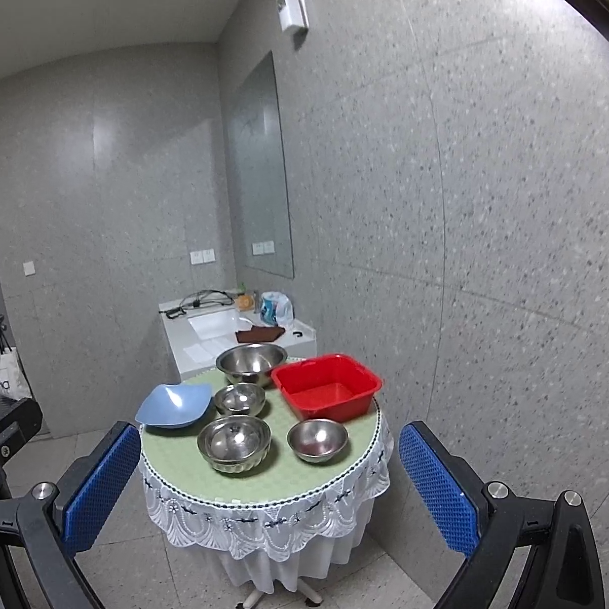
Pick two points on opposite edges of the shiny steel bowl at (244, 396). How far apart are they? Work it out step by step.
Physical span ≈ 12.7 cm
Edges: (213, 398), (265, 399)
Span in the image = sqrt((265 - 213)^2 + (399 - 398)^2) = 52 px
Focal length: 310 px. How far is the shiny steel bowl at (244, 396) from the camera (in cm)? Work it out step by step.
Distance from the camera = focal length * physical span / span in the image = 310 * 12.7 / 52 = 75.7 cm
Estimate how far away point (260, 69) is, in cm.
114.7
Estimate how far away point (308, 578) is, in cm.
97.2
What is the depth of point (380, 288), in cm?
88.0
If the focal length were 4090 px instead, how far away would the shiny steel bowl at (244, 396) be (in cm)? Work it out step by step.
Distance from the camera = focal length * physical span / span in the image = 4090 * 12.7 / 52 = 998.9 cm
